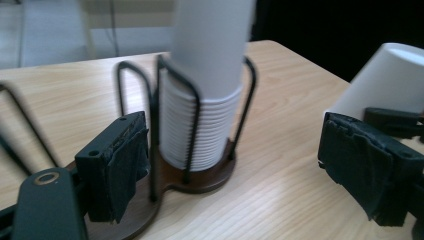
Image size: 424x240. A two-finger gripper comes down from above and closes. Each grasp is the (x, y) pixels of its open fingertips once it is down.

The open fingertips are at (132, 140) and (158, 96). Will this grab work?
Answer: No

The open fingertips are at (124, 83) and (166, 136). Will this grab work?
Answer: Yes

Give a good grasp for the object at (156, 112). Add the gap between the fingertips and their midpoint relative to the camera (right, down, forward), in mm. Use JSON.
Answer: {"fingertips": [[123, 80], [163, 144]], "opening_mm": 89, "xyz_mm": [-57, -10, 176]}

